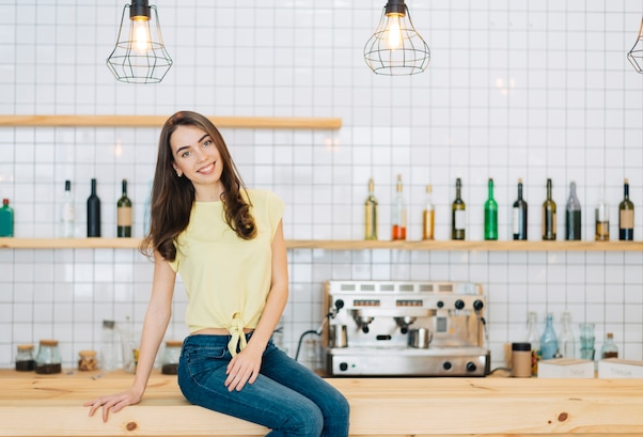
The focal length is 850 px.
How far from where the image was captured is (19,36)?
12.8ft

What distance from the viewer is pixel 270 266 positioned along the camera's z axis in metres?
2.31

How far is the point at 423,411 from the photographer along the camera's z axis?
7.22 feet

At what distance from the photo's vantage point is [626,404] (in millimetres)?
2245

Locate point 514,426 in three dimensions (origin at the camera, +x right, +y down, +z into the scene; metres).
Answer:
(0.50, 0.54, 2.22)

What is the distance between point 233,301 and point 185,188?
13.8 inches

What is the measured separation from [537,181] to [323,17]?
1.27 meters

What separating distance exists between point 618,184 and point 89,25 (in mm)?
2585

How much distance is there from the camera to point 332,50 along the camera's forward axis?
157 inches

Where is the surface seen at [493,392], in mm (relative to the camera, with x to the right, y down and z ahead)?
(468, 472, 2315)

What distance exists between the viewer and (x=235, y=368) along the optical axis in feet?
6.90

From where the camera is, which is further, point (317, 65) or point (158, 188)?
point (317, 65)

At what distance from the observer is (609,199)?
159 inches

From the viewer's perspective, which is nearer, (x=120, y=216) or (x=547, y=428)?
(x=547, y=428)

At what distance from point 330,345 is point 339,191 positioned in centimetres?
73

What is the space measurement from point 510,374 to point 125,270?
71.2 inches

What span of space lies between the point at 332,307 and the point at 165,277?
1.52m

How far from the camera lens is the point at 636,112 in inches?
159

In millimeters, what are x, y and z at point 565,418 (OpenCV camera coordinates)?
(638, 522, 2231)

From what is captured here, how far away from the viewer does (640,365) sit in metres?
3.02

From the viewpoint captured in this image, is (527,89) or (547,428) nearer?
(547,428)
